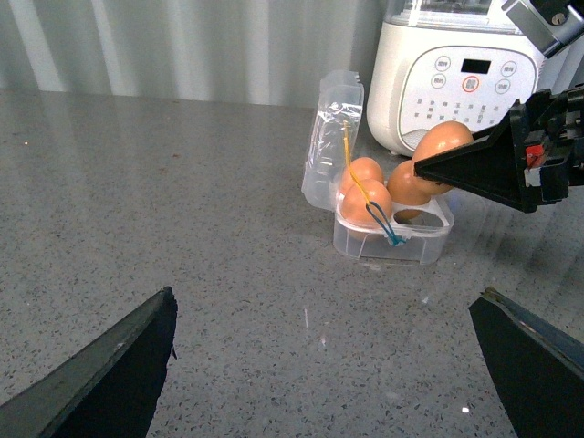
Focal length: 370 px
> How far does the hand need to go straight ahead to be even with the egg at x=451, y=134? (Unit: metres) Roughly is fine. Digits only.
0.20
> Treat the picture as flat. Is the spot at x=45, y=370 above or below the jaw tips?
below
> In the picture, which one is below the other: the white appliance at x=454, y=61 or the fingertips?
the fingertips
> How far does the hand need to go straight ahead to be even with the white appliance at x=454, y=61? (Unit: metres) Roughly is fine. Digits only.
0.38
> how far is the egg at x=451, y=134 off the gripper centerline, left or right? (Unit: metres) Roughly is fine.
right by 0.11
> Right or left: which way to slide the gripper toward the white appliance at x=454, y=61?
right
